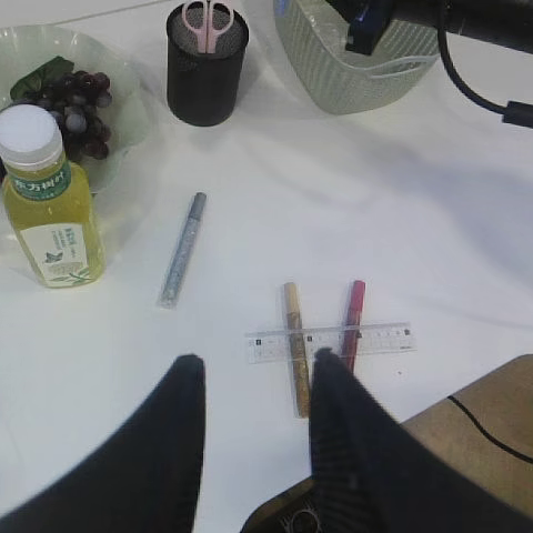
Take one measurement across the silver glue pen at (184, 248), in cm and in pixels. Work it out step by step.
Actual size ≈ 12.9 cm
Endpoints: (165, 308), (203, 192)
Size in the image = √((203 - 165)² + (308 - 192)²) = 122 px
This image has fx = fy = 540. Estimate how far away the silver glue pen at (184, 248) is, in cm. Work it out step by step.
Distance = focal length × actual size / size in the image = 540 × 12.9 / 122 = 57.1 cm
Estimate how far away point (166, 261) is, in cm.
54.4
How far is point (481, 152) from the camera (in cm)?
67.1
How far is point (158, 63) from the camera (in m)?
0.653
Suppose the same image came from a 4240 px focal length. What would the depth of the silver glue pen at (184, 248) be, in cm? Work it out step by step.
Distance = focal length × actual size / size in the image = 4240 × 12.9 / 122 = 448.3 cm
